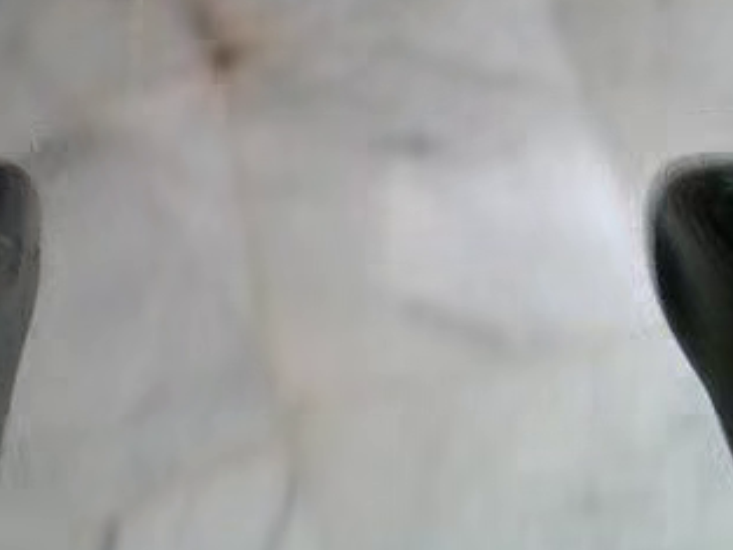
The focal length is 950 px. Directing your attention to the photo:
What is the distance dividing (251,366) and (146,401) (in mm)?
94

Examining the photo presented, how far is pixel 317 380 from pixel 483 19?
374mm

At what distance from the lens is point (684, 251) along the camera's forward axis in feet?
0.318

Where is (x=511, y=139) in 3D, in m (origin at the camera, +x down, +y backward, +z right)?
(-0.121, -0.855, 0.124)

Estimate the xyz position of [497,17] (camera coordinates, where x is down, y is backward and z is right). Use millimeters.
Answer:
(-242, -899, 120)

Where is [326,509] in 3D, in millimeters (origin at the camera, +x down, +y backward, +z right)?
(181, -749, -34)

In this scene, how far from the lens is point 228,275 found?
82.4 cm

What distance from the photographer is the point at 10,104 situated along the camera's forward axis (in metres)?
0.891

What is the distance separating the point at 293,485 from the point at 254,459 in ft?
0.127

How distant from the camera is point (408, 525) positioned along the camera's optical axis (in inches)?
29.07

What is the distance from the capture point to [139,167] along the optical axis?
86.0cm

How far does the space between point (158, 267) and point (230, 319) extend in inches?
3.24

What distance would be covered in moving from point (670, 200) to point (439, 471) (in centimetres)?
67.9

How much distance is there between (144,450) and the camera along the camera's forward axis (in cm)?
77.4

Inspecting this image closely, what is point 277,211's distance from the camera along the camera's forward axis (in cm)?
84.0

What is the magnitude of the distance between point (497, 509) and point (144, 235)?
375mm

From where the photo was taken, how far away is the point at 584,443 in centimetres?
76.1

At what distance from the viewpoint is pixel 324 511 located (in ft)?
2.455
